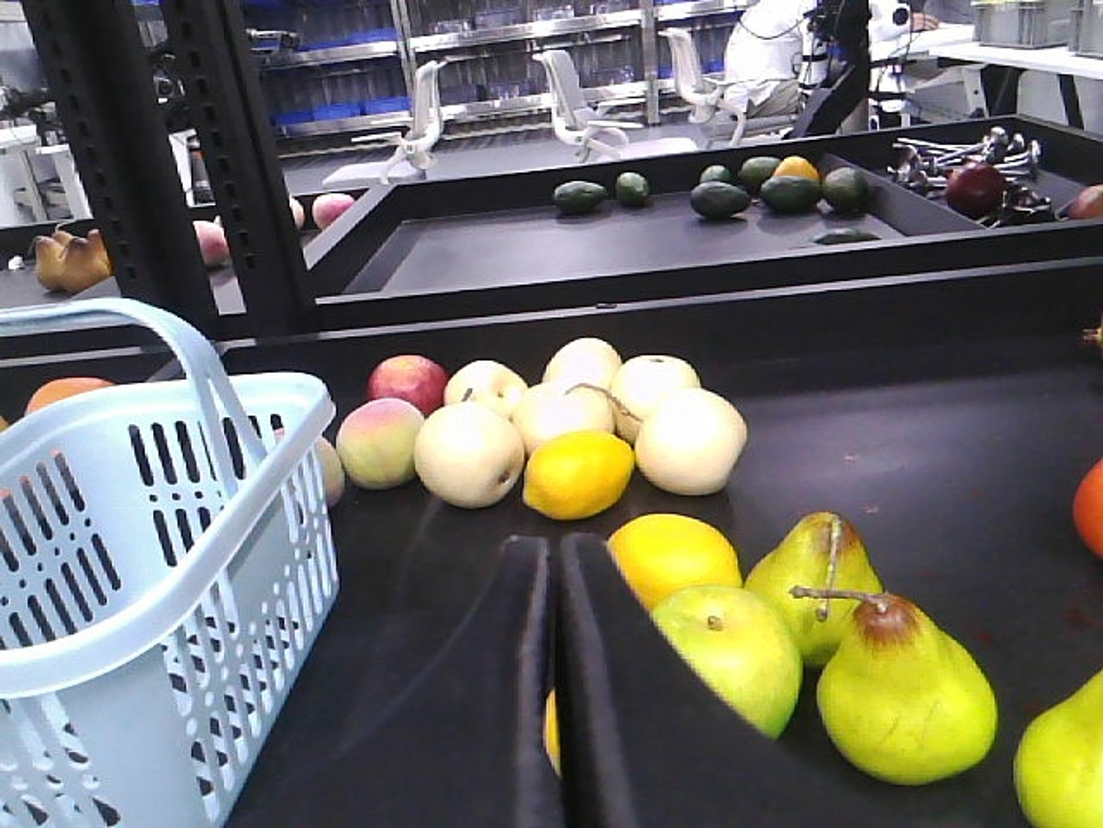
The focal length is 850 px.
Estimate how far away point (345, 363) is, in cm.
88.6
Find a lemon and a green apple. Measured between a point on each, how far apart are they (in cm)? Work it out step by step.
Lemon: pixel (673, 556), depth: about 49.3 cm
Green apple: pixel (733, 652), depth: about 39.9 cm
Gap across the image: about 2.9 cm
Depth gap = 49.3 - 39.9 = 9.4 cm
Total distance = sqrt(gap across the image^2 + depth gap^2) = sqrt(2.9^2 + 9.4^2) = 9.8 cm
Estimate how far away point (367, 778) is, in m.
0.063
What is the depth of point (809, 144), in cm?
153.9
